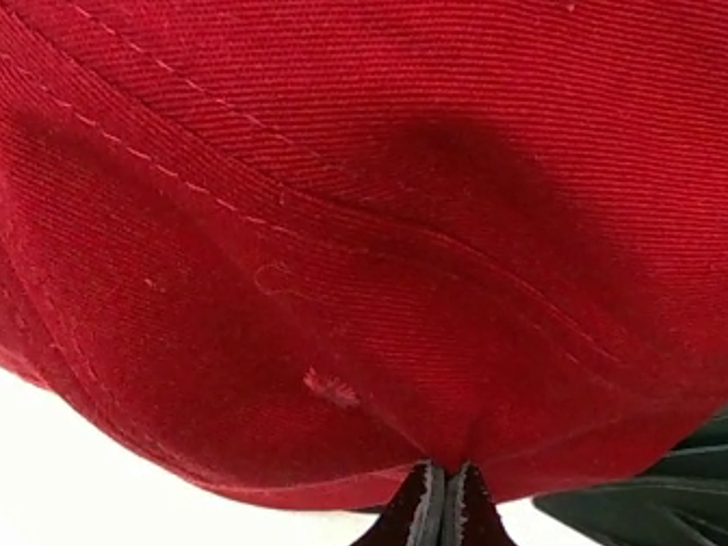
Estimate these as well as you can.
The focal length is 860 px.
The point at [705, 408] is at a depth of 0.135 metres.
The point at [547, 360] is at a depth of 0.118 metres.
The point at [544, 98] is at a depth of 0.096 metres.
